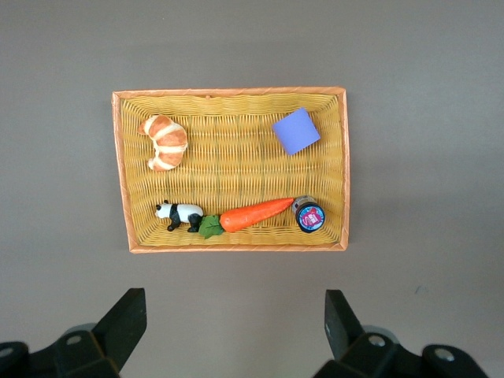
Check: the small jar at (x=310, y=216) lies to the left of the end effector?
No
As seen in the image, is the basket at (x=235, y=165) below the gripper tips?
No.
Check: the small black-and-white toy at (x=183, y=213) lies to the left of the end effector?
Yes
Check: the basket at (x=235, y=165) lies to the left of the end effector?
Yes
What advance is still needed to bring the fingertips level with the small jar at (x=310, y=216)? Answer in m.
Looks like 0.343m.
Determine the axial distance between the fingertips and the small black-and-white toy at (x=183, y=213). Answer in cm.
40.2cm along the approach axis.
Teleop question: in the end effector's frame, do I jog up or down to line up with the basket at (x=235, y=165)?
It's up in the gripper's frame.
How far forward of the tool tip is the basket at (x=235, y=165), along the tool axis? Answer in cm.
42.7cm ahead.
